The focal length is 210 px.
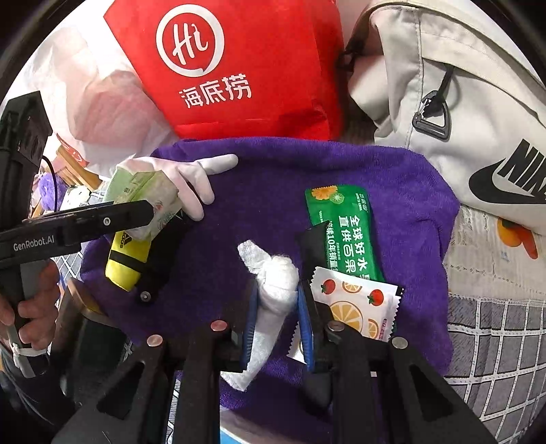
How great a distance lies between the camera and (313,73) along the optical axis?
0.131 m

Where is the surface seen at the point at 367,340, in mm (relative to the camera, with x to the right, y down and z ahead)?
(36, 43, 70)

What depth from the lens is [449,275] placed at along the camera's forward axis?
0.124m

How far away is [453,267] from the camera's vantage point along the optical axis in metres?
0.126

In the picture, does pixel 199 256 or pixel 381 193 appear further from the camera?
pixel 199 256

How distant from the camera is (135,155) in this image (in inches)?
10.00

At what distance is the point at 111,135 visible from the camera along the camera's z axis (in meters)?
0.210

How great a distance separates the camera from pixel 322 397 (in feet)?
0.324

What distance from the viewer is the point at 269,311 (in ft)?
0.375

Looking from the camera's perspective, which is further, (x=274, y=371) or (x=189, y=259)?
(x=189, y=259)

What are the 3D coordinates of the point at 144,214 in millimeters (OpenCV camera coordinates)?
(-96, -13, 129)

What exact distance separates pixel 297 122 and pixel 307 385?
214 mm

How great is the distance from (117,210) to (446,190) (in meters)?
0.236

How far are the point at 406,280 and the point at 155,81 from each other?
1.057ft

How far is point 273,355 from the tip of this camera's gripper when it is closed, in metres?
0.047

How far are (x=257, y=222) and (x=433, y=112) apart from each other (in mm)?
179

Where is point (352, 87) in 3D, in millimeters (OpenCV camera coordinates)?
(70, -134, 152)

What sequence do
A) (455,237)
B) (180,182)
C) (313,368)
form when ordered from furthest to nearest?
(180,182) > (455,237) > (313,368)

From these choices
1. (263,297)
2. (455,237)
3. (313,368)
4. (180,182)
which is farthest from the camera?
(180,182)

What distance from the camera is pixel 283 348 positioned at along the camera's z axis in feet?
0.412

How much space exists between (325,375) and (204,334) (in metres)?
0.085

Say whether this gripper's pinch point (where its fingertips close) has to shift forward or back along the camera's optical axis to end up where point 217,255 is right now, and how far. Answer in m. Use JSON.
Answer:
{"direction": "forward", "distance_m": 0.048}

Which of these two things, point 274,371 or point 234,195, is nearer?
point 274,371

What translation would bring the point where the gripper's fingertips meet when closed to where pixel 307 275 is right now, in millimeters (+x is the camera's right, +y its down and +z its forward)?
(20, -6, 17)

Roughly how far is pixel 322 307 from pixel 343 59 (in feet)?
0.732

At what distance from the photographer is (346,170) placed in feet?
0.577

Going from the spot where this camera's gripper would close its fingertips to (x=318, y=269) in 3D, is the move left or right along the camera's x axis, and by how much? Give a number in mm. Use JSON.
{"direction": "right", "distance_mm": 27}
